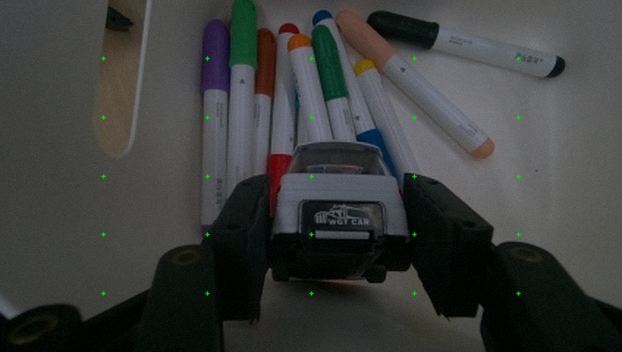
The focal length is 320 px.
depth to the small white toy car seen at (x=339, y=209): 9 centimetres.
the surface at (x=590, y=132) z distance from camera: 20 centimetres.
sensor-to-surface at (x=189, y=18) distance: 17 centimetres.
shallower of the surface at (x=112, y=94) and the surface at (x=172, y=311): The surface at (x=172, y=311).
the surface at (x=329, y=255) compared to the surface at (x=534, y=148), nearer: The surface at (x=329, y=255).
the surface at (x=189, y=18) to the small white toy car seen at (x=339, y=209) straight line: 15 centimetres.
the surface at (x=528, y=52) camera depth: 22 centimetres.
